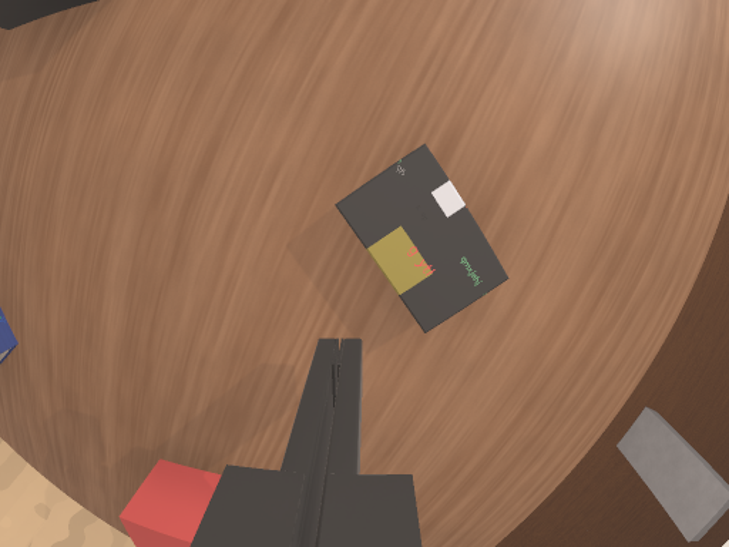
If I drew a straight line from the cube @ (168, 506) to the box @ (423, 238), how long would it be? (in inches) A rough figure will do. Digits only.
8
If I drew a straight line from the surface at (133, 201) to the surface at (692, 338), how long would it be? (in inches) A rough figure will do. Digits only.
68
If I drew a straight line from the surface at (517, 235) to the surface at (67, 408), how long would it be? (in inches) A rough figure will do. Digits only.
12
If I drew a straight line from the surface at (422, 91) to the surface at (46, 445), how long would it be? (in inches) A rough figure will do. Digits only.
15
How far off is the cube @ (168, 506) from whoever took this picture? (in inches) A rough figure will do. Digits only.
6
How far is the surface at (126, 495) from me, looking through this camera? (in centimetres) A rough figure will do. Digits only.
21
